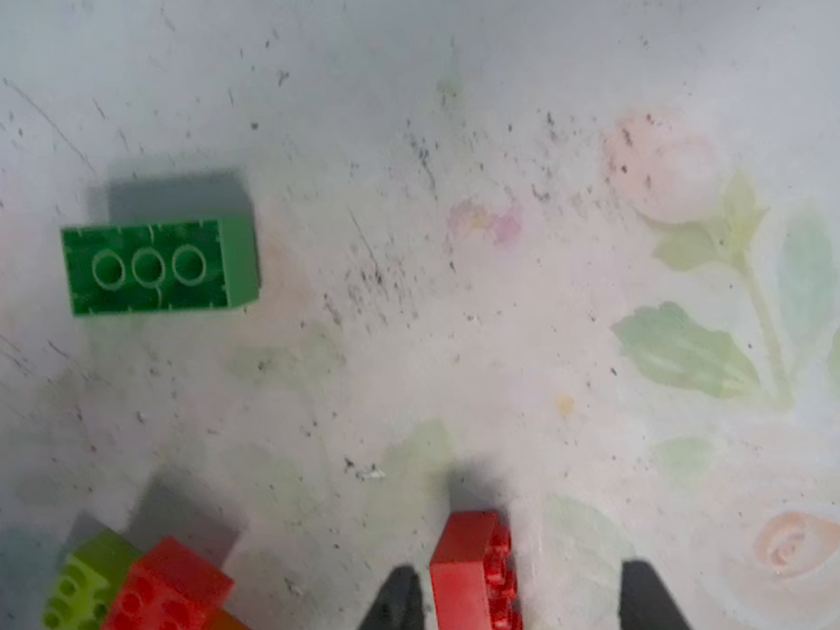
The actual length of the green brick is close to 2.9 inches.
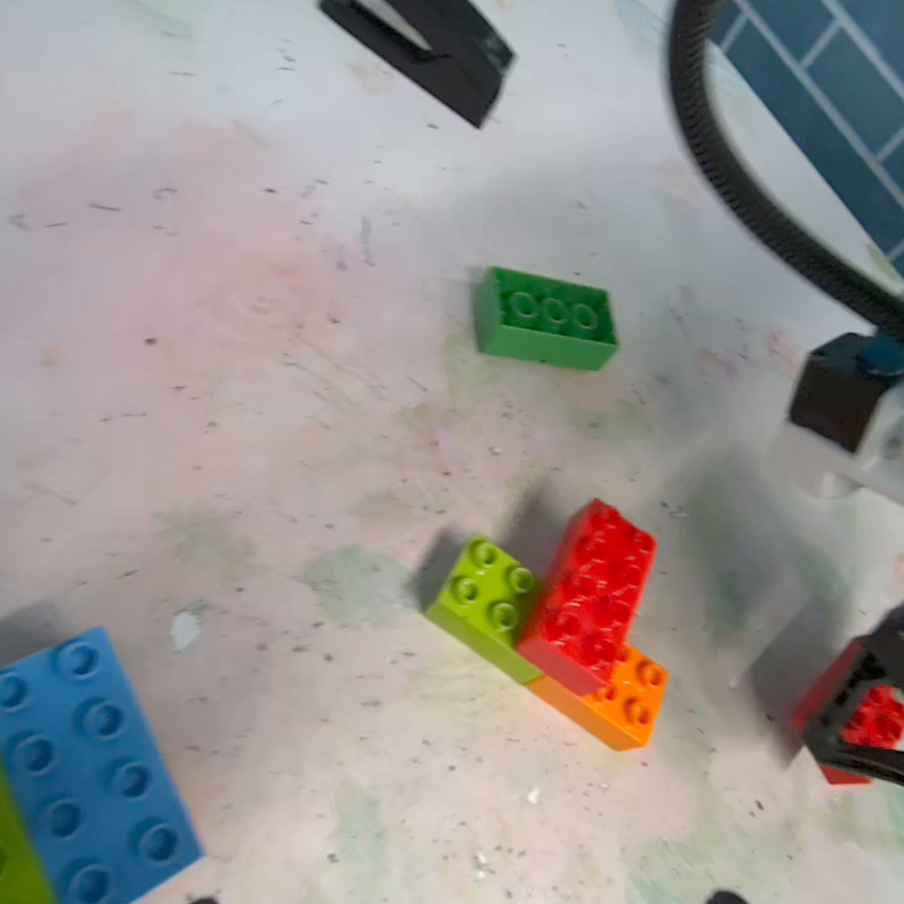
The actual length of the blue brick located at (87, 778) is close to 2.4 inches.
